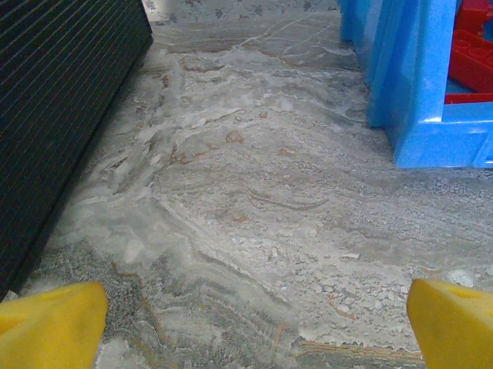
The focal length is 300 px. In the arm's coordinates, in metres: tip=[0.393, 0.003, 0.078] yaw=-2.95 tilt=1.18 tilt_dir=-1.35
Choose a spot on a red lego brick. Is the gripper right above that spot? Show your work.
Red lego brick: at (471, 55)
Going straight down, the gripper lands at: (264, 349)
Gap right in the picture ≈ 0.166 m
Gap up in the picture ≈ 0.194 m
Picture right, in the arm's axes = (cos(yaw), sin(yaw)) = (cos(-2.95), sin(-2.95)) = (-0.982, -0.190)
Picture up, in the arm's axes = (-sin(yaw), cos(yaw)) = (0.190, -0.982)
Move = gap right · picture right + gap up · picture up = 0.166 · (-0.982, -0.190) + 0.194 · (0.190, -0.982) = (-0.126, -0.222) m
Target = tip + move = (0.393, 0.003) + (-0.126, -0.222) = (0.267, -0.219) m
Length of the move = √((-0.126)² + (-0.222)²) = 0.255 m
Lined up (within 0.02 m)? 0.255 ≥ 0.02, so no
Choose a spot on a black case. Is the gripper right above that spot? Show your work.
Black case: at (71, 51)
Going straight down, the gripper lands at: (264, 349)
Gap right in the picture ≈ -0.119 m
Gap up in the picture ≈ 0.159 m
Picture right, in the arm's axes = (cos(yaw), sin(yaw)) = (cos(-2.95), sin(-2.95)) = (-0.982, -0.190)
Picture up, in the arm's axes = (-sin(yaw), cos(yaw)) = (0.190, -0.982)
Move = gap right · picture right + gap up · picture up = -0.119 · (-0.982, -0.190) + 0.159 · (0.190, -0.982) = (0.147, -0.134) m
Target = tip + move = (0.393, 0.003) + (0.147, -0.134) = (0.540, -0.131) m
Length of the move = √(0.147² + (-0.134)²) = 0.199 m
Lined up (within 0.02 m)? 0.199 ≥ 0.02, so no
